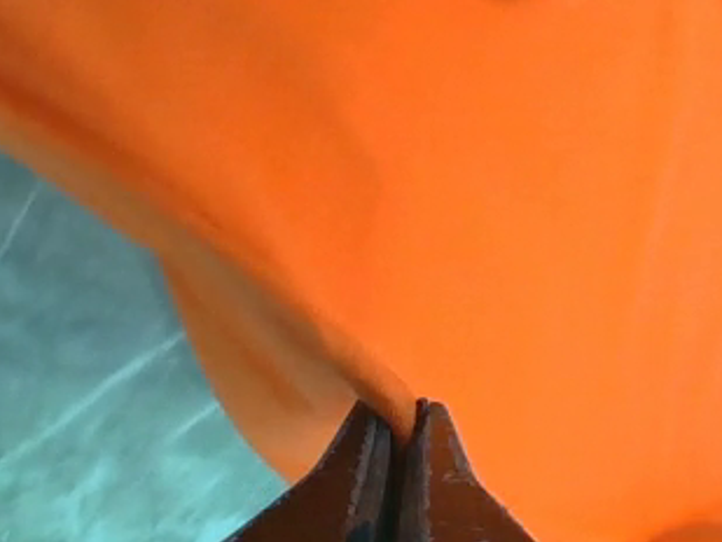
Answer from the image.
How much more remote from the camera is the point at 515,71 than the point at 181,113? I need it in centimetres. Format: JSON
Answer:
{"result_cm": 4.6}
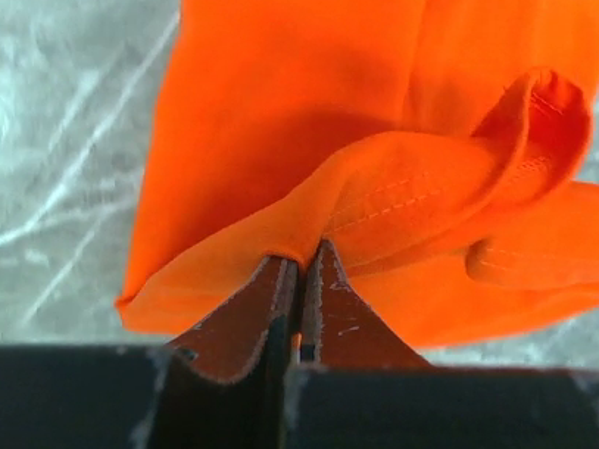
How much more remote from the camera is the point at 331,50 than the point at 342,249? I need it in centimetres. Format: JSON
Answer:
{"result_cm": 7.7}
